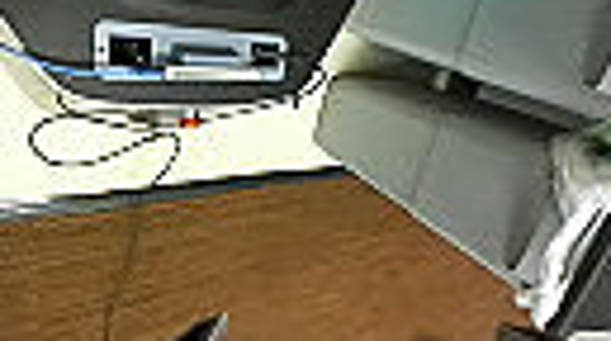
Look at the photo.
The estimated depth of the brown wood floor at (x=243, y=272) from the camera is 112.8 centimetres.
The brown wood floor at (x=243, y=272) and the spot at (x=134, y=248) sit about 31.6 centimetres from each other.
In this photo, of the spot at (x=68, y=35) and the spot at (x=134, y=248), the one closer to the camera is the spot at (x=68, y=35).
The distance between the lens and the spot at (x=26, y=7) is 34.3 centimetres.
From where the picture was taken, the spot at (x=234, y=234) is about 105.2 centimetres away.
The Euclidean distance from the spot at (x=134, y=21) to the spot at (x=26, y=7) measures 8.9 centimetres.
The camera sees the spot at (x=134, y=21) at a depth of 39.6 centimetres.
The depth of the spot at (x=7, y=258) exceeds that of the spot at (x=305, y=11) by 24.6 centimetres.
